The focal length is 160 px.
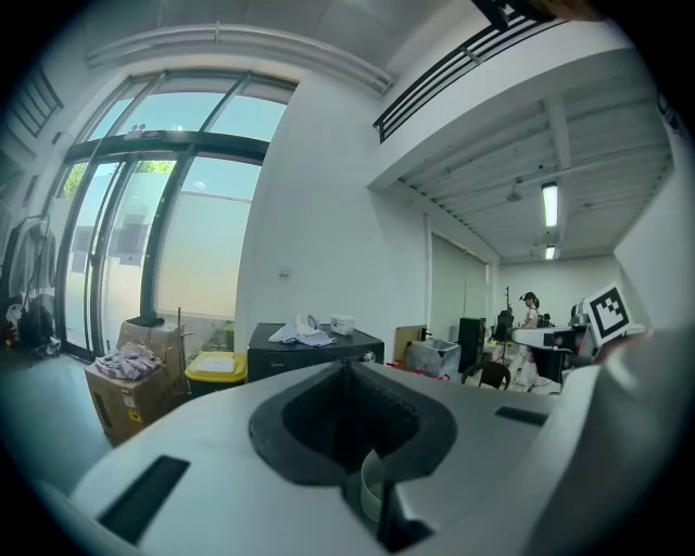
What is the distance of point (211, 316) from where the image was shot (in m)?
1.344

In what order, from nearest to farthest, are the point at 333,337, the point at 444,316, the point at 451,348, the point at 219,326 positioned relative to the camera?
the point at 333,337, the point at 219,326, the point at 451,348, the point at 444,316

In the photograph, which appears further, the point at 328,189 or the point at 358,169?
the point at 358,169

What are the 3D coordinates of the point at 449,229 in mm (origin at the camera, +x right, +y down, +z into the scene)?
(1913, -943, 2658)

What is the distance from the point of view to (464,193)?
1939mm

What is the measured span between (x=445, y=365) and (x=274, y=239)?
223.6cm

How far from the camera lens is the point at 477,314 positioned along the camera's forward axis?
139.33 inches

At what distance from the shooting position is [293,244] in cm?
142.6

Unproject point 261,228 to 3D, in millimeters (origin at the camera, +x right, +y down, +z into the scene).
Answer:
(-730, -453, 1296)

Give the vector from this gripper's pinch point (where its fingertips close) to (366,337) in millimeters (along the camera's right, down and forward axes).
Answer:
(104, 246, 724)

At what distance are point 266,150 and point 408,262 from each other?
228.9 cm

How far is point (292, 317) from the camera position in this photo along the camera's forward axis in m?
1.391

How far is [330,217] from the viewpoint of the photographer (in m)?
1.604

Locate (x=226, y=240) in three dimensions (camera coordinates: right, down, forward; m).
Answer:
(-1.214, -0.411, 1.435)

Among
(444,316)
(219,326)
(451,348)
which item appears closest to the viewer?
(219,326)

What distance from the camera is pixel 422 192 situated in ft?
7.072

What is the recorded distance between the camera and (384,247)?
191.8 cm

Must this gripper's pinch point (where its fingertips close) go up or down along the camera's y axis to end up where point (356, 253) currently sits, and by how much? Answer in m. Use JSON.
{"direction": "up", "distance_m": 0.343}

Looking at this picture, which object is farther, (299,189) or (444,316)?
(444,316)

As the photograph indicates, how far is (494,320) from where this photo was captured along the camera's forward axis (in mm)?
3710

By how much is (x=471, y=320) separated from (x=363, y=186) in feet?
9.737

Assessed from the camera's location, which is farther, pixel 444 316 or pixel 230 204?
pixel 444 316

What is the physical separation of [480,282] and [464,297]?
1190mm

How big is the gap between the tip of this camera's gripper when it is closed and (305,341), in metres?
0.607

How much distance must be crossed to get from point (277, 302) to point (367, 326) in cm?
97.6

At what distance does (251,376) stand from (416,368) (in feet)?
6.422

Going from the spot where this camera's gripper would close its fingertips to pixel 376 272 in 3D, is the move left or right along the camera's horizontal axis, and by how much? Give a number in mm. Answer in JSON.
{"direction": "right", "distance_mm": 343}
